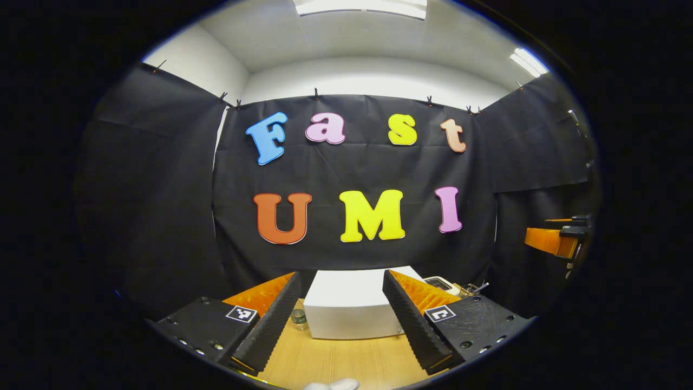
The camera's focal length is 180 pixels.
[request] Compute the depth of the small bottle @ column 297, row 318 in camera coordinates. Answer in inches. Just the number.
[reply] 17.6
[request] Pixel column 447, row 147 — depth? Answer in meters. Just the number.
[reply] 0.890
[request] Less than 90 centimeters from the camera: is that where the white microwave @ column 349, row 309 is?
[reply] Yes
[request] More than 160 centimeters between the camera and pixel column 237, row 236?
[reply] No
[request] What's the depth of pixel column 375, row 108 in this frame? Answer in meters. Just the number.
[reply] 0.913
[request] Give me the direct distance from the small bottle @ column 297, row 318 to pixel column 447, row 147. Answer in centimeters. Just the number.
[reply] 123.3
